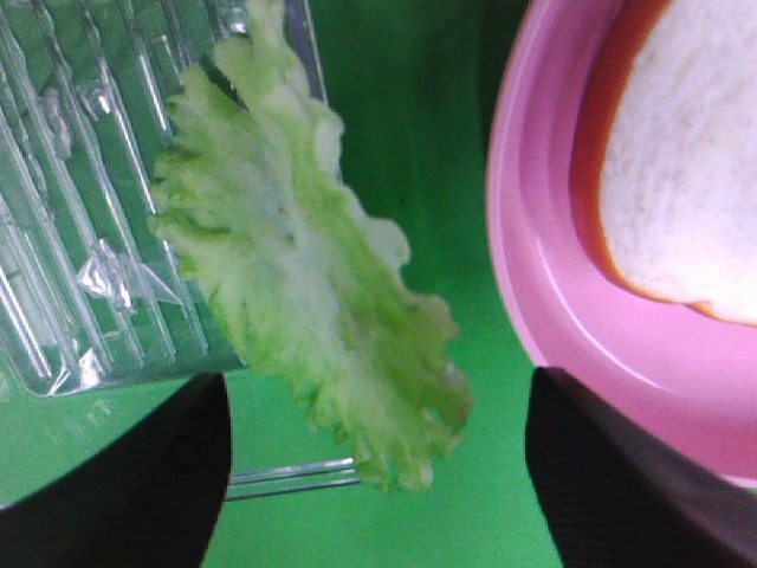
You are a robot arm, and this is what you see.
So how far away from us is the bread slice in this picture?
Looks like 5.8 inches.
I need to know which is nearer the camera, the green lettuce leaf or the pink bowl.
The closer one is the green lettuce leaf.
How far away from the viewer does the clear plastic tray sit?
Roughly 7.4 inches.
